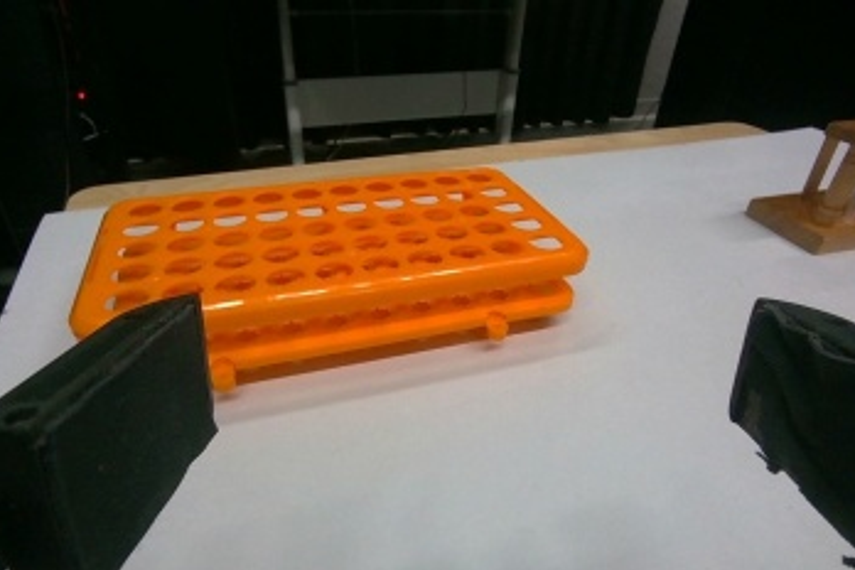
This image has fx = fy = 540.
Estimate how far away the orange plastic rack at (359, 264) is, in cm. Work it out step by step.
Physical span ~ 24.1 cm
Edges: (75, 304), (586, 255)
Apparent span = sqrt((586 - 75)**2 + (304 - 255)**2) = 513 px
Depth = focal length * physical span / apparent span = 540 * 24.1 / 513 = 25.4 cm
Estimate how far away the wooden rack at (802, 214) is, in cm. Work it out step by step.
Physical span ~ 9.2 cm
Edges: (843, 121), (843, 249)
Apparent span = 249 - 121 = 128 px
Depth = focal length * physical span / apparent span = 540 * 9.2 / 128 = 38.8 cm
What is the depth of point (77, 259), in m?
0.343
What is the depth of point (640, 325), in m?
0.308
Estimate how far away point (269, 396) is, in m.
0.251
